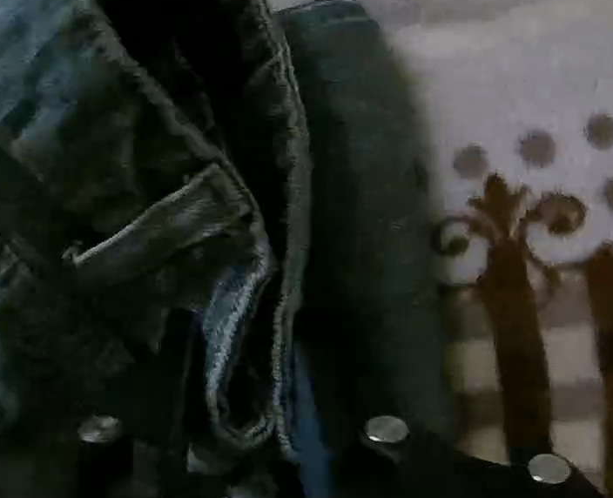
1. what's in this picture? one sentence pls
Dark denim clothing with visible stitched edges lies on a pale patterned surface, with a few round metallic discs along the bottom of the frame.
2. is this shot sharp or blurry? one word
Blurry
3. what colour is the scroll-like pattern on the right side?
Dark reddish brown
4. What distance separates the point @ <104, 190> from the camera? Use a full sentence.
The point @ <104, 190> lies at roughly 9.7 cm from the camera.
